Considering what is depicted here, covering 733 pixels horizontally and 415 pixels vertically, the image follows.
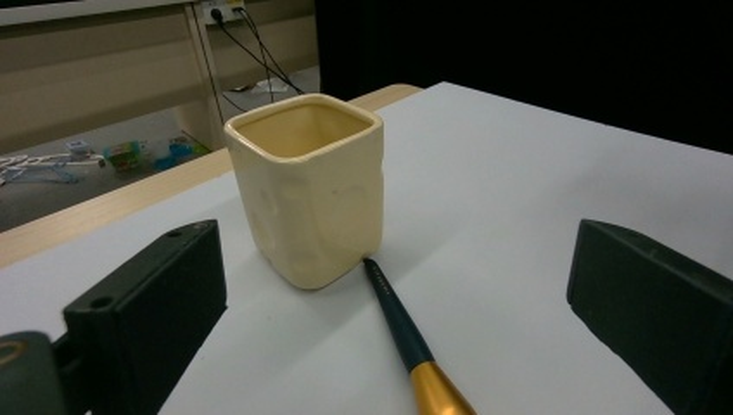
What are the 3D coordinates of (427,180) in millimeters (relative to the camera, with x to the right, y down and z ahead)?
(62, -28, 384)

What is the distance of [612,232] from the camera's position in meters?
0.075

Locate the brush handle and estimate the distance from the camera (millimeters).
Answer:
[400, 322], 229 millimeters

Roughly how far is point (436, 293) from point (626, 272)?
0.202m

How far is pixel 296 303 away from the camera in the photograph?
26.0cm

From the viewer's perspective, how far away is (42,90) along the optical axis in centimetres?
118.2

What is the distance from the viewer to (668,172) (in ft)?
1.275

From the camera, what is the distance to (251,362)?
22.5cm

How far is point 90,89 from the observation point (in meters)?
1.266

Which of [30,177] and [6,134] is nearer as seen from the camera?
[6,134]

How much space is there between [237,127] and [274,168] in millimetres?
62

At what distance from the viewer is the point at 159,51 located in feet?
4.416

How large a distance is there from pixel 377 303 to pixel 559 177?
0.816 feet

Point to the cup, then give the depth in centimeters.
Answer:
(306,185), 20.6 centimeters

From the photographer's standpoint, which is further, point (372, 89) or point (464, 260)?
point (372, 89)

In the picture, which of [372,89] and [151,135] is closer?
[372,89]

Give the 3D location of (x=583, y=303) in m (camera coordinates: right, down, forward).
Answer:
(0.047, 0.021, 0.080)

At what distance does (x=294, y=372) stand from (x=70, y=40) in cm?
144.2

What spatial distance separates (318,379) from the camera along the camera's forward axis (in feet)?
0.705
